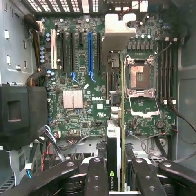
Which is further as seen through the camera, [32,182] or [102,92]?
[102,92]

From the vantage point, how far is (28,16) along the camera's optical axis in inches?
11.93

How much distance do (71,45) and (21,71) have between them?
127 mm

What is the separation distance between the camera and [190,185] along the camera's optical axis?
8.3cm

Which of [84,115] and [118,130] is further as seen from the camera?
[84,115]

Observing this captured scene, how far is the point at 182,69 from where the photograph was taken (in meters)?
0.360

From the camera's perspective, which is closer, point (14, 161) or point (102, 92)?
point (14, 161)

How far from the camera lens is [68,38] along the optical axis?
0.372 metres

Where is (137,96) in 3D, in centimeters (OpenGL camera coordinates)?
(9.2, 0.2, -36.9)

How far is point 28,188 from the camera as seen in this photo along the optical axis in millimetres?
77

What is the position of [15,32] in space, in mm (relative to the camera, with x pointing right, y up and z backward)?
(-142, 112, -283)

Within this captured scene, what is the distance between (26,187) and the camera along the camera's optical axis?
0.257ft

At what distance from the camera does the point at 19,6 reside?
29.7 cm

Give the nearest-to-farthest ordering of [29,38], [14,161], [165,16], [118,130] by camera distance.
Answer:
[118,130] → [14,161] → [29,38] → [165,16]

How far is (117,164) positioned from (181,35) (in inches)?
13.87

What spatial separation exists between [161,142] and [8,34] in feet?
1.317

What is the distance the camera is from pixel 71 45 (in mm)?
371

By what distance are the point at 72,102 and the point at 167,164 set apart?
29.7cm

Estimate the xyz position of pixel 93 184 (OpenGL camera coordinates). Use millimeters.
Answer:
(-2, -42, -77)

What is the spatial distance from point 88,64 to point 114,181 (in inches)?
11.42

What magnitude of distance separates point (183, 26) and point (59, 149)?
0.369 m

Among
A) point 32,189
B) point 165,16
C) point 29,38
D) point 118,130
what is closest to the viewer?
point 32,189

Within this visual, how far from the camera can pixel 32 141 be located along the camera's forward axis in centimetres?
28.8
